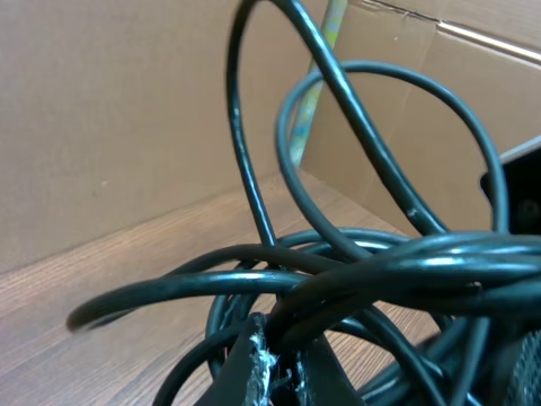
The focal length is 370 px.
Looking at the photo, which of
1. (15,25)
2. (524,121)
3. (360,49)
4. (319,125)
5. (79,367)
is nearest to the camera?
(15,25)

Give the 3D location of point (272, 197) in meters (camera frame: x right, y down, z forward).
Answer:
(0.005, -0.012, 0.861)

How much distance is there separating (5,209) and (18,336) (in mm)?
168

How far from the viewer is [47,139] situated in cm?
50.0

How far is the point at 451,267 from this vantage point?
71 millimetres

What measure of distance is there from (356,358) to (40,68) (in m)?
0.575

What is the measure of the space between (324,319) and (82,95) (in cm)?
52.1

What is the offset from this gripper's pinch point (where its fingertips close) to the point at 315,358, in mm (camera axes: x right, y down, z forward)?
(4, -4, -25)

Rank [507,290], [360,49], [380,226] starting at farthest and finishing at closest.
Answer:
[380,226], [360,49], [507,290]

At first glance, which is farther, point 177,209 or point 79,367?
point 177,209

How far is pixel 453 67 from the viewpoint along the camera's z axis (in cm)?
67.7

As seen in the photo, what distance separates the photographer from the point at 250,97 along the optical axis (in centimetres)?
73.6

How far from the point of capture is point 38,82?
0.457 meters

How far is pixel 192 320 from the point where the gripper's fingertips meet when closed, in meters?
0.490

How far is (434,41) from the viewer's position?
0.686 metres

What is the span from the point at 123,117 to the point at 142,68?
0.260ft

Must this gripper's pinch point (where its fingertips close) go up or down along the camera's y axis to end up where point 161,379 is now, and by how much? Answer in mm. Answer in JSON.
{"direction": "down", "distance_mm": 190}

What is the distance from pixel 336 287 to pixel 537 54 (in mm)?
715

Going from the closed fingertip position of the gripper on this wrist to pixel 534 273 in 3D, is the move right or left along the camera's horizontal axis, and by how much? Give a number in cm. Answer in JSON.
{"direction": "right", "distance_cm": 4.7}

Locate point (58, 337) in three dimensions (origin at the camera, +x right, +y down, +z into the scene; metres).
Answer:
(-0.276, 0.175, 0.489)

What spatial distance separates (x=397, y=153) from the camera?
2.660ft

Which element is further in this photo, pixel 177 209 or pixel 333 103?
pixel 333 103

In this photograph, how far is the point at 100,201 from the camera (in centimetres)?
61.2

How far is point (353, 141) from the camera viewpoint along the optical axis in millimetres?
877

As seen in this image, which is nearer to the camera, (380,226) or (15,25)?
(15,25)

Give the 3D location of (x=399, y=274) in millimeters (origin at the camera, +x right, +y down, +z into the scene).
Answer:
(26, 15, 74)

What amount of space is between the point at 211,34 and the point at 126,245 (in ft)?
1.243
